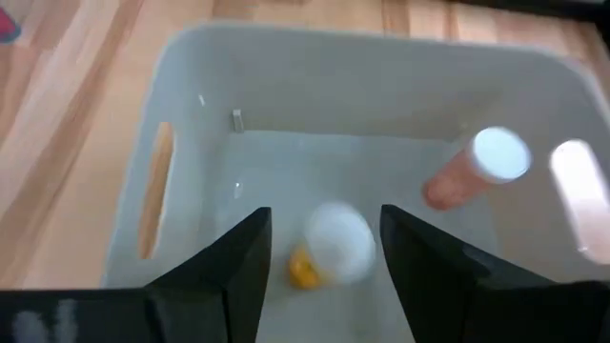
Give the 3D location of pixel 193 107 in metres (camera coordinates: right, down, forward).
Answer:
(-0.052, -0.030, 0.147)

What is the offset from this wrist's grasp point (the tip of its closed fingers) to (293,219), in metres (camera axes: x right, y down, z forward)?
(-0.016, 0.011, 0.072)

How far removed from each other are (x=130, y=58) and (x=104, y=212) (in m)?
0.113

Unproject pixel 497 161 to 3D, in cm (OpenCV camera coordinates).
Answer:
(8.7, -0.4, 13.8)

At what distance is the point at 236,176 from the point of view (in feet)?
0.619

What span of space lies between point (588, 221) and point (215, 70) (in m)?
0.186

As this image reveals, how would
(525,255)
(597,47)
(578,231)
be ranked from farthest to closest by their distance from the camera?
1. (597,47)
2. (525,255)
3. (578,231)

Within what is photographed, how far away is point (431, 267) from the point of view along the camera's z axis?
0.243ft

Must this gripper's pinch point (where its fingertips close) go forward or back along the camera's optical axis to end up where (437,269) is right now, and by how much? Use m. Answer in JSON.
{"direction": "back", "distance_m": 0.038}

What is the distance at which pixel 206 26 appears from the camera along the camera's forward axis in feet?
0.428

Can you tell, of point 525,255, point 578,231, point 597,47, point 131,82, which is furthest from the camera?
point 597,47

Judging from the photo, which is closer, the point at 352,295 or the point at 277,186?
the point at 352,295

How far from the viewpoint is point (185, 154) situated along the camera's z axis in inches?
5.74

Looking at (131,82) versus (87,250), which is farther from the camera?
(131,82)

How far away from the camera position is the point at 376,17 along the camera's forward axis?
0.261 metres

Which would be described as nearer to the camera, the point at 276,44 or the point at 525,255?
the point at 276,44

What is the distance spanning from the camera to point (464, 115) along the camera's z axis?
0.186 metres

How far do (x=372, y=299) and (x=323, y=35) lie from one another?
13.6 cm

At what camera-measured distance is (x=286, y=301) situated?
0.163 meters

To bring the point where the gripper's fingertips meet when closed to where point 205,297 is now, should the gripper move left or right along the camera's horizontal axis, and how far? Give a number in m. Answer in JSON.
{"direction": "left", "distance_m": 0.026}

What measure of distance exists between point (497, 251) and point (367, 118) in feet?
0.360

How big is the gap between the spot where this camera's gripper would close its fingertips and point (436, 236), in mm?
38

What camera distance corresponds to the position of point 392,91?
0.170m

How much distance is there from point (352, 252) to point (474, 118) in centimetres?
12.8

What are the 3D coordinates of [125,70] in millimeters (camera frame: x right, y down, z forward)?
(-123, -70, 215)

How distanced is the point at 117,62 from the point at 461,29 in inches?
10.87

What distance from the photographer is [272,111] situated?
184mm
